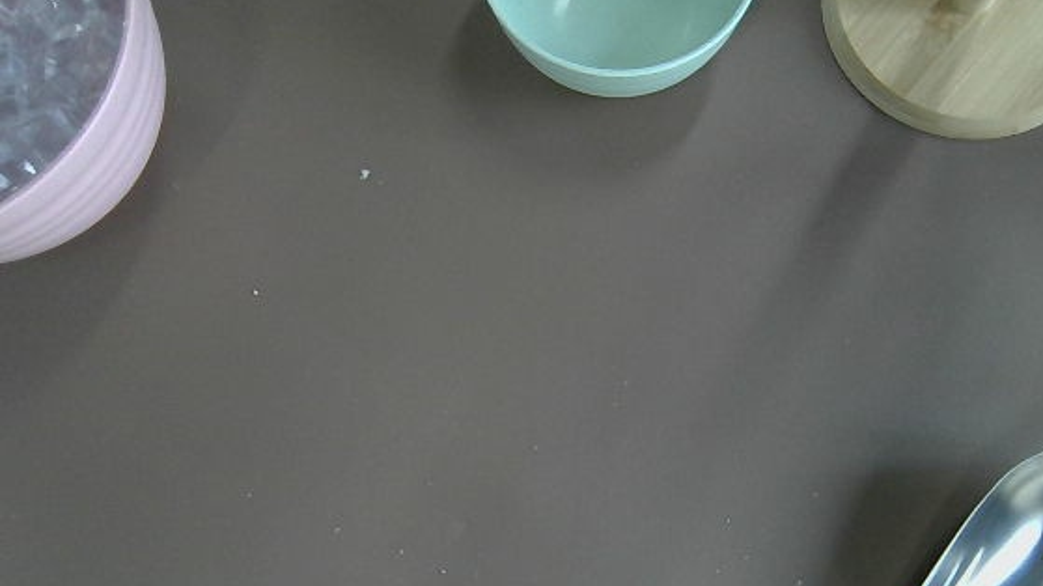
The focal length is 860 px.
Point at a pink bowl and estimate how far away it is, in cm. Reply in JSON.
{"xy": [88, 178], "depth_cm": 36.8}
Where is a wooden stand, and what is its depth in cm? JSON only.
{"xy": [963, 56], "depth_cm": 44.0}
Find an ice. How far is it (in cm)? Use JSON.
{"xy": [60, 23], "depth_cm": 39.7}
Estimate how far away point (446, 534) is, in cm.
41.2
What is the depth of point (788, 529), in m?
0.410
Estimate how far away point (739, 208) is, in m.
0.439
